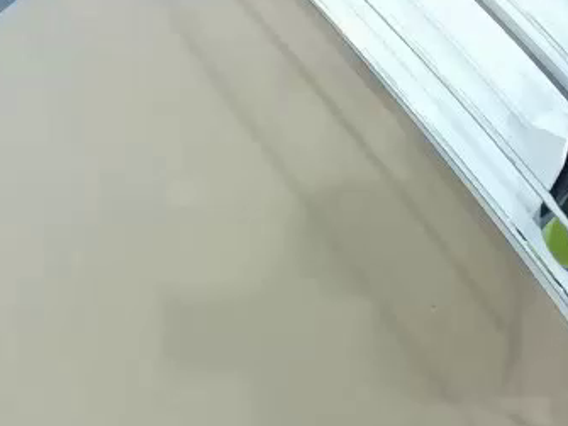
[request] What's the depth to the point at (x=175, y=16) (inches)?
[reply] 12.7 inches
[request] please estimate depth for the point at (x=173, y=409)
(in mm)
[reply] 261 millimetres
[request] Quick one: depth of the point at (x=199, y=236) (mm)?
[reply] 283 millimetres
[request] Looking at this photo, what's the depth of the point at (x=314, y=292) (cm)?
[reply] 26.6 centimetres
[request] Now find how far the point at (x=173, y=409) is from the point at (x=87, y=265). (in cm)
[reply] 8.3 centimetres
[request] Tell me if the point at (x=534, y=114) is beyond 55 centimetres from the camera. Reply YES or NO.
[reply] NO
